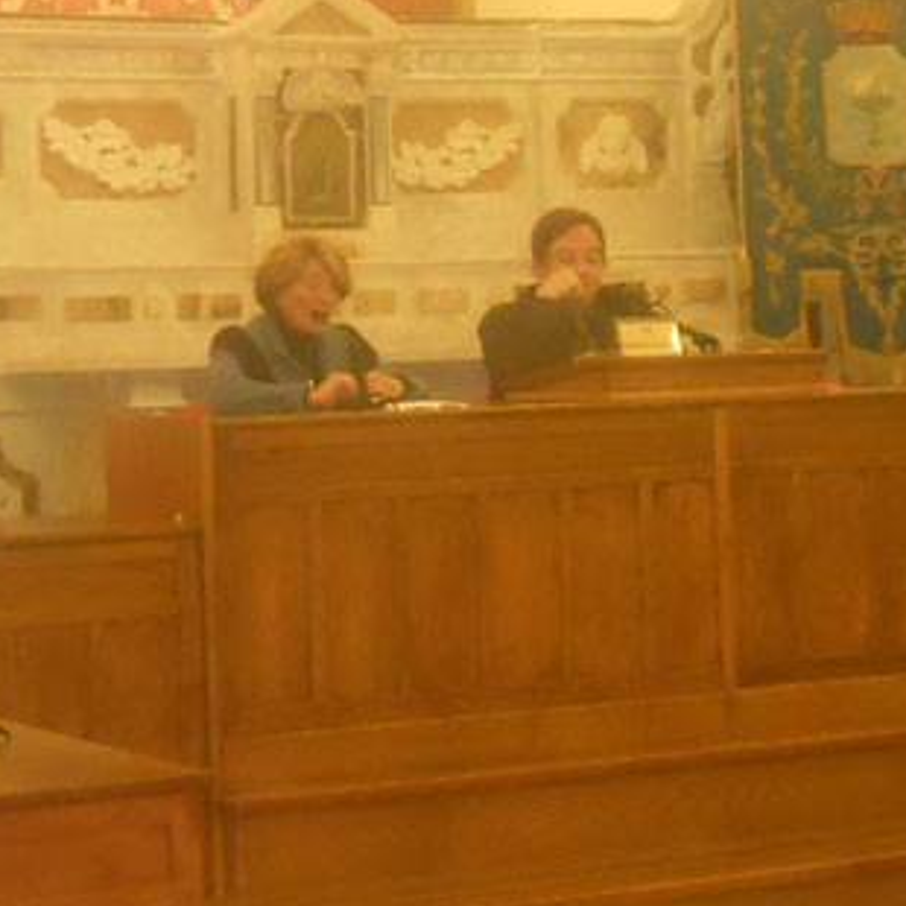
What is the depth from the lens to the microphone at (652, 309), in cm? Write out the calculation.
Opposite edges: (607, 333), (721, 341)
Physical span across the line of sight: about 26.9 cm
Span in pixels = sqrt((721 - 607)^2 + (341 - 333)^2) = 114 px
Focal length: about 3240 px
Distance from the camera = focal length * physical span / span in pixels = 3240 * 26.9 / 114 = 764.5 cm
